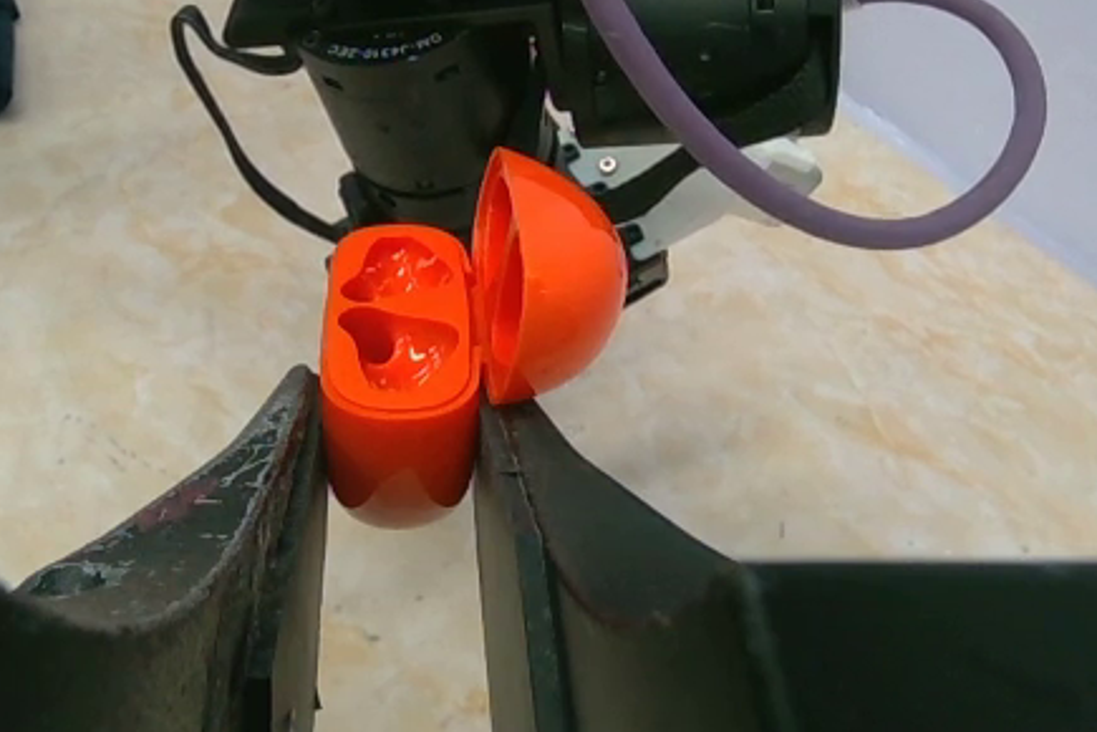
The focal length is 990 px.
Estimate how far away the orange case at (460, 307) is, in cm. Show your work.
True size ≈ 4.7 cm
Edge pixels: (329, 447), (577, 185)
Size in pixels = √((577 - 329)² + (447 - 185)²) = 361 px
Depth = focal length × true size / size in pixels = 990 × 4.7 / 361 = 12.9 cm
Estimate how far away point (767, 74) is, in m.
0.21
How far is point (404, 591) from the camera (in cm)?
33.8
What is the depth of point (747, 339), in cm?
48.7
